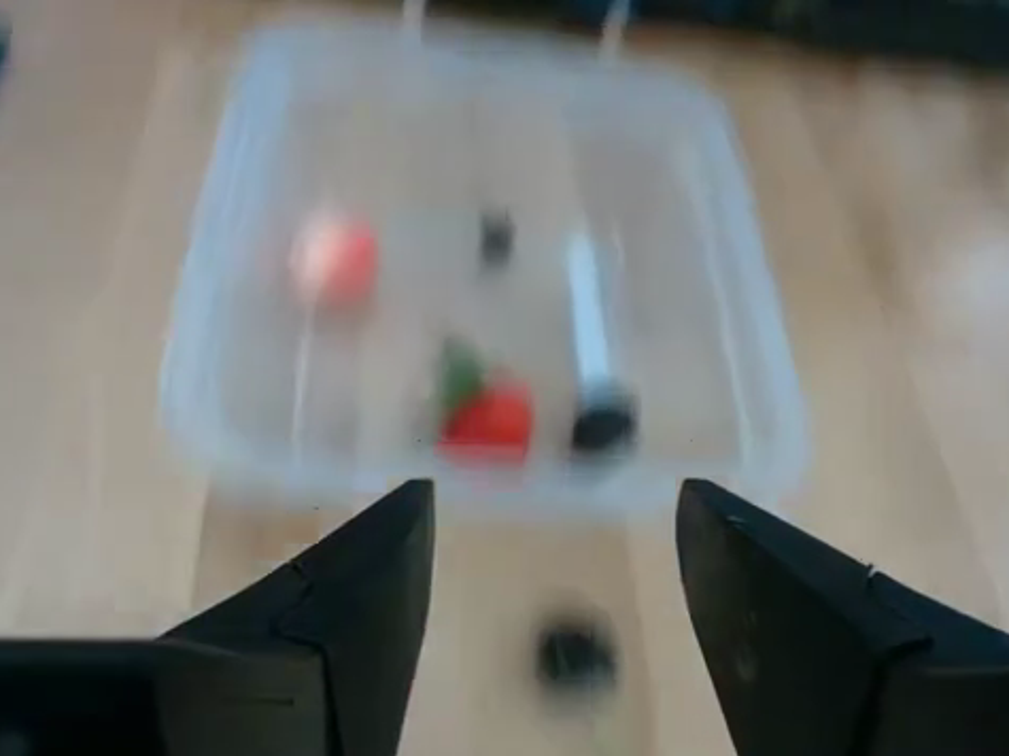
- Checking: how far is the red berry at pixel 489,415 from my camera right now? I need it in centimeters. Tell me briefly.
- 22.0 cm.
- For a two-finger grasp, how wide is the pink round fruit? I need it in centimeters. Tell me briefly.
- 2.9 cm wide.
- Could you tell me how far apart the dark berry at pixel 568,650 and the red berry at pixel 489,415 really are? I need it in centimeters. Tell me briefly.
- Around 7.7 cm.
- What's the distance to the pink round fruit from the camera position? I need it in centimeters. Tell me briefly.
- 23.8 cm, roughly.
